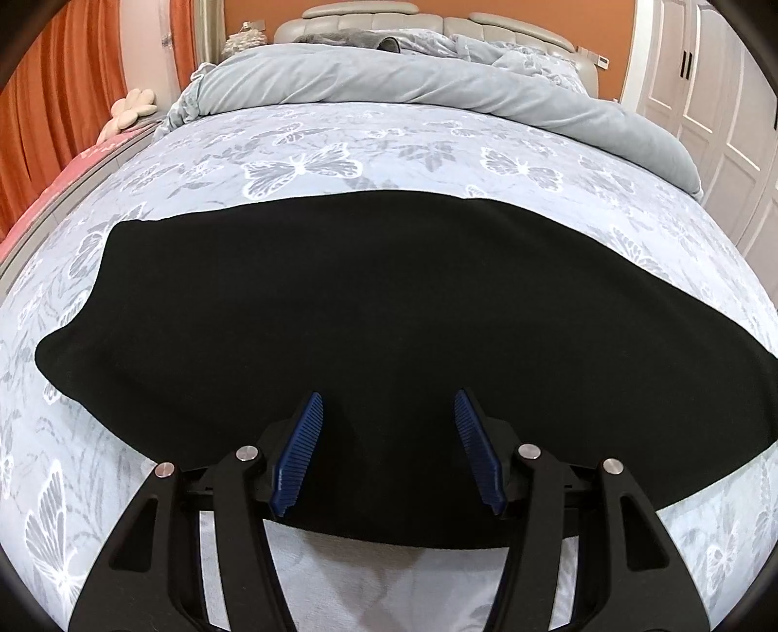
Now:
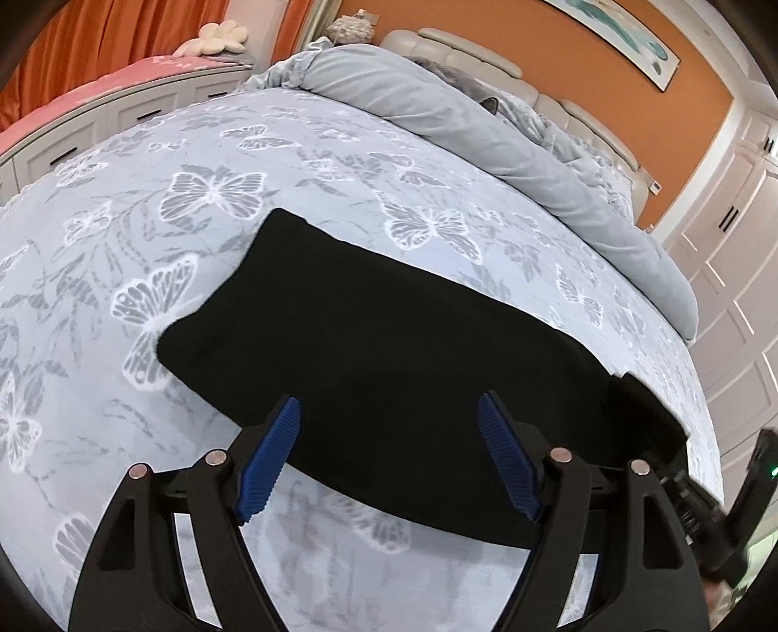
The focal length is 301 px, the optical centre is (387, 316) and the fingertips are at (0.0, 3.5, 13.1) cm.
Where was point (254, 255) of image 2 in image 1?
[104, 267]
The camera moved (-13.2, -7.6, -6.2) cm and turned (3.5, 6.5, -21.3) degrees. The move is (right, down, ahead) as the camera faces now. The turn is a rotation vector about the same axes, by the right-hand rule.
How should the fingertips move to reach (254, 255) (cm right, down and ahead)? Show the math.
Same point in image 1: (104, 267)
Lens distortion: too large to triangulate
Depth ≈ 20.8 cm
Right of the camera ≈ -10.1 cm
Down from the camera ≈ -4.5 cm
From the fingertips = (right, down, depth) - fingertips = (-10.1, -4.5, 20.8) - (0.0, 3.5, 13.1) = (-10.1, -8.0, 7.7) cm
Between the fingers? no
